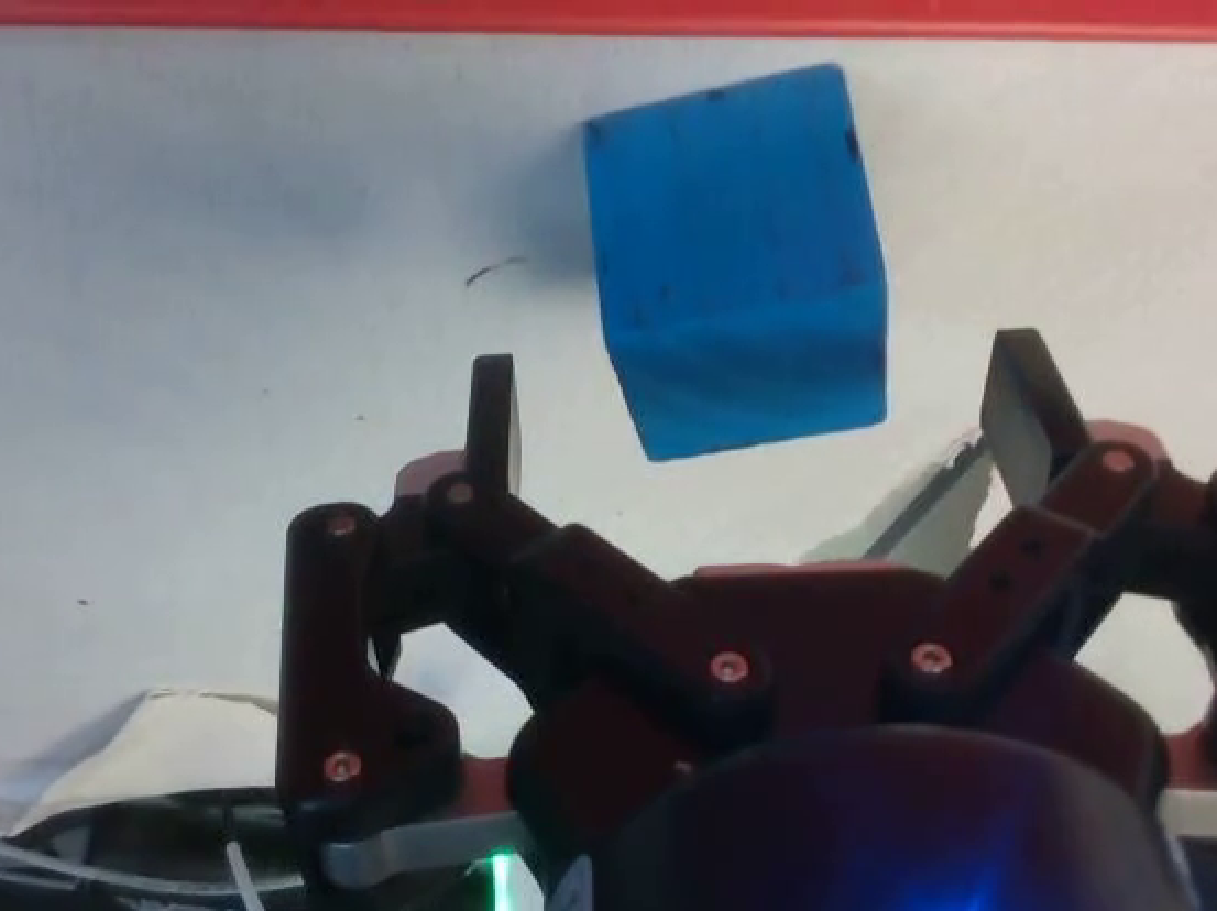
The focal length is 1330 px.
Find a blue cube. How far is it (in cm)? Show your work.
Pixel: (740, 258)
Endpoints: (705, 90), (770, 443)
Span in the image = sqrt((770 - 705)**2 + (443 - 90)**2) = 359 px
Actual span ~ 6.8 cm
Distance = focal length * actual span / span in the image = 1330 * 6.8 / 359 = 25.2 cm
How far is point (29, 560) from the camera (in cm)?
41.4
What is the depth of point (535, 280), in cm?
30.2
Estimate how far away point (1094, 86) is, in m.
0.260
